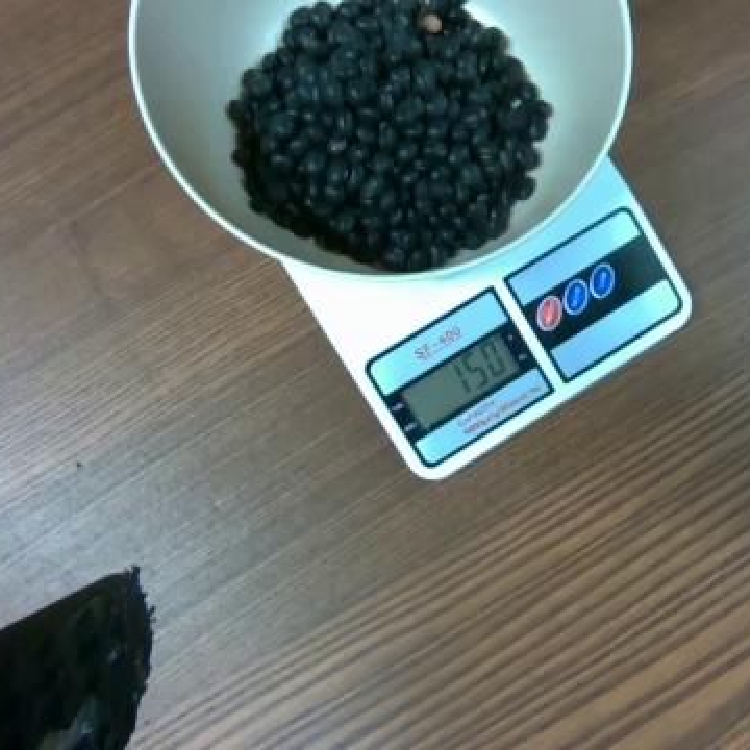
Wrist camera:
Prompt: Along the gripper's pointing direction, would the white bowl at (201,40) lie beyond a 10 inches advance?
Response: no

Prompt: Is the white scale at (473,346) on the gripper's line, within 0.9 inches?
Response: no

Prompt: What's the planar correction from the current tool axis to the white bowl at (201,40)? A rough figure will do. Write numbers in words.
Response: four inches left, then three inches up

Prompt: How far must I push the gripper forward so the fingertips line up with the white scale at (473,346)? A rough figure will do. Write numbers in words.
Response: eight inches

